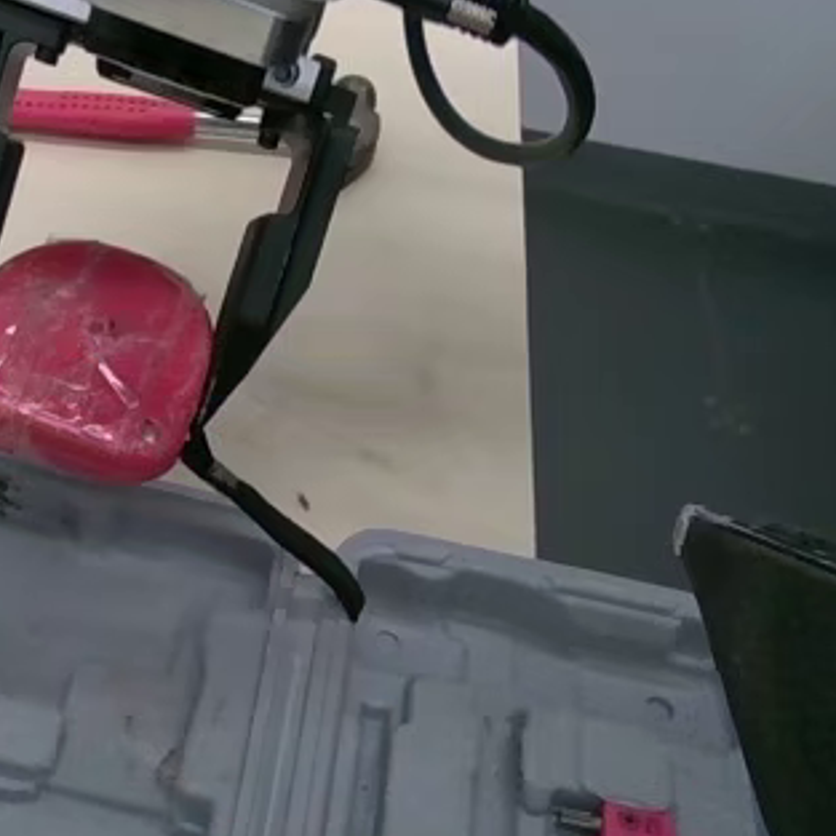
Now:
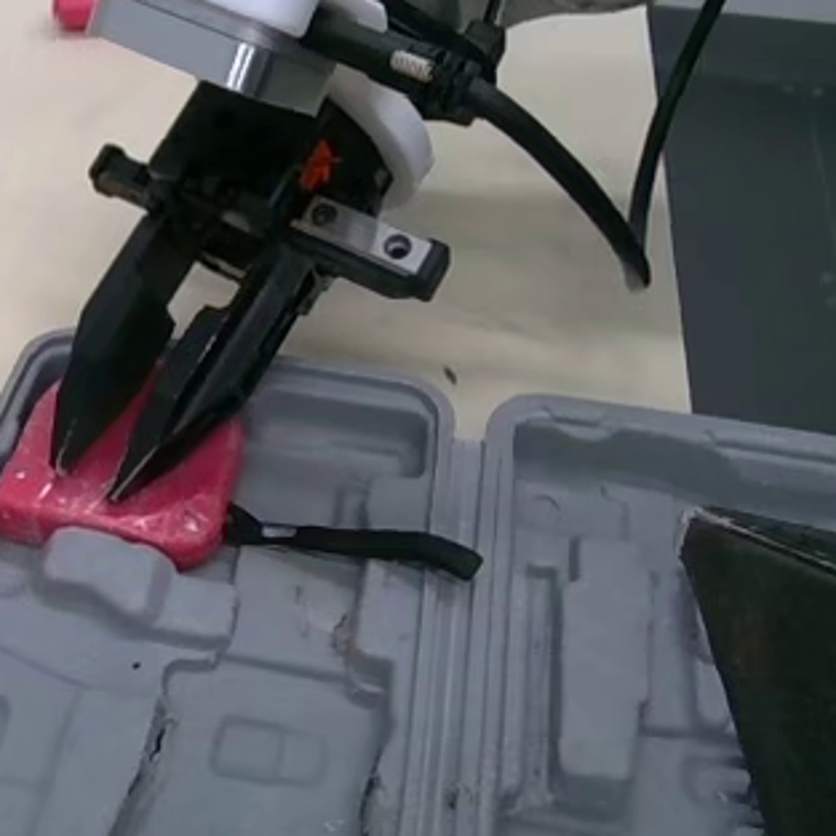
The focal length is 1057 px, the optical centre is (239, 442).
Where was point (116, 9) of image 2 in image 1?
moved
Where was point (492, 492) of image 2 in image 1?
[331, 628]
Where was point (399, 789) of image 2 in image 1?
out of view
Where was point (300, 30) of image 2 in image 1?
moved
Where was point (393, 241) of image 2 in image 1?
moved
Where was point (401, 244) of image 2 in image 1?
moved
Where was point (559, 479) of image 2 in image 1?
[400, 616]
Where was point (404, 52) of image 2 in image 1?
moved
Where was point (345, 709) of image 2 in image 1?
out of view
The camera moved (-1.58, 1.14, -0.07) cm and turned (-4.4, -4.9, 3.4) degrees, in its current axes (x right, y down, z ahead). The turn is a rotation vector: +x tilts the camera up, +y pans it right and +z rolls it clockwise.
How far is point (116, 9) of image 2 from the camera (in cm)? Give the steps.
Same point in image 1: it moved, so can't triangulate
Depth ≈ 20.1 cm
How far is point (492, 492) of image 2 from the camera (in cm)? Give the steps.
Same point in image 1: (331, 628)
Lens distortion: small
With the camera's turn undone = (331, 628) rotated by (4.4, 4.9, -3.4) degrees = (430, 538)
Disparity in x = 430 - 492 = -62 px
Pixels from centre = 430 - 239 = 191 px
Depth = (focal length * move right - pixels from centre * move ahead) / disparity = (1057 * (-1.58) - 191 * (-0.07)) / (-62) = (-1670.06 - (-13.37)) / (-62) = -1656.69 / (-62) = 26.7 cm
